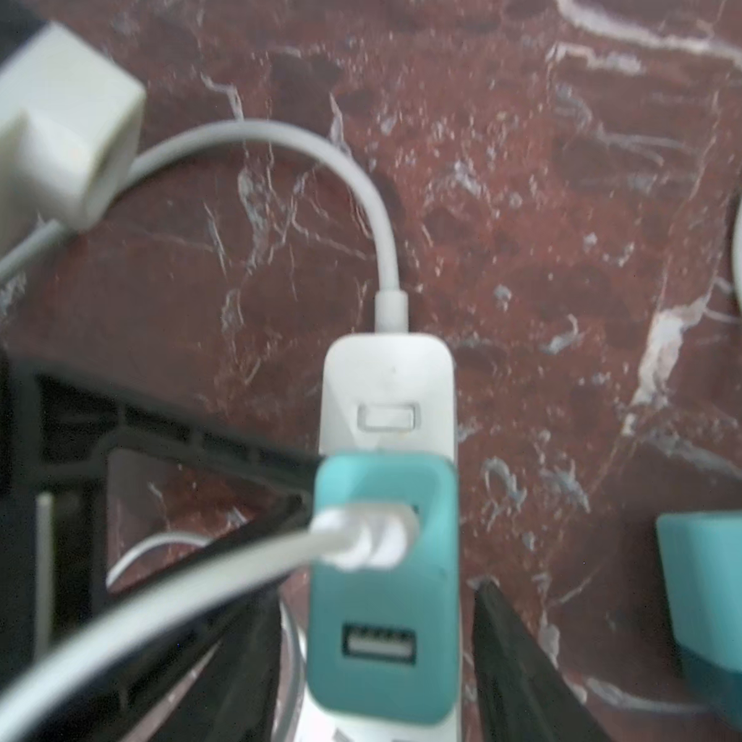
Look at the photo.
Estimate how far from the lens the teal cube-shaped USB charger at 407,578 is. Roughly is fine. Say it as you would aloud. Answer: Eight centimetres.
